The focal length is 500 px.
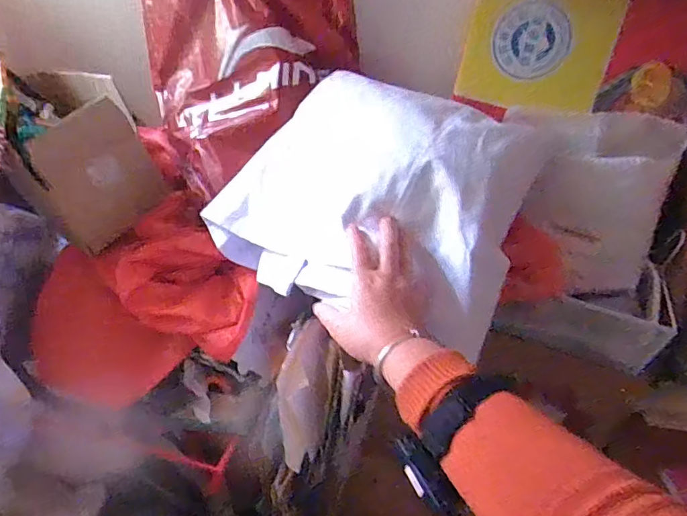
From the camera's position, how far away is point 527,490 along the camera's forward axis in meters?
0.322

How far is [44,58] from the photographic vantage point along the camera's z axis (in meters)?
0.949

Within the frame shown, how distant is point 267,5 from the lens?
68.9 cm

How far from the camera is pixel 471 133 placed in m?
0.568

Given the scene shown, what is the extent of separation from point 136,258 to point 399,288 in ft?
1.366

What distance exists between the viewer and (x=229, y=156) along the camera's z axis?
713mm

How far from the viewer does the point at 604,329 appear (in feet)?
2.097

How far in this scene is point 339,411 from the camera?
0.643 metres

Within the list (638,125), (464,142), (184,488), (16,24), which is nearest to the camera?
(464,142)

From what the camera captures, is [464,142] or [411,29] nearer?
[464,142]

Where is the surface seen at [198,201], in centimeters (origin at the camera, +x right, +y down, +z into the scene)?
(-21.4, -8.4, 73.6)

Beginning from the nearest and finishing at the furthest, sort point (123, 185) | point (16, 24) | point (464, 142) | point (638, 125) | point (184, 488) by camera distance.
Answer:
point (464, 142) → point (638, 125) → point (123, 185) → point (184, 488) → point (16, 24)

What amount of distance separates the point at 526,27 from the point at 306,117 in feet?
0.943

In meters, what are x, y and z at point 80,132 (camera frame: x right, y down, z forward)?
(-0.350, -0.167, 0.662)

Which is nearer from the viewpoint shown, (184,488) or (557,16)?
(557,16)

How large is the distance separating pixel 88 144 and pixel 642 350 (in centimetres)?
77.3

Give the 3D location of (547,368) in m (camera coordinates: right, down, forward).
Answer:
(0.303, 0.164, 0.738)

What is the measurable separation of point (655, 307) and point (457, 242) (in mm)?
301

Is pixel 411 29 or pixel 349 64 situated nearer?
pixel 349 64

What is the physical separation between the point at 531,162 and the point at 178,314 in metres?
0.499

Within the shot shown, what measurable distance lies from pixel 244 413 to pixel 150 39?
60.0 centimetres

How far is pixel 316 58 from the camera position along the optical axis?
72.7 centimetres

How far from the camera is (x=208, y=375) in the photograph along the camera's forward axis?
2.495ft
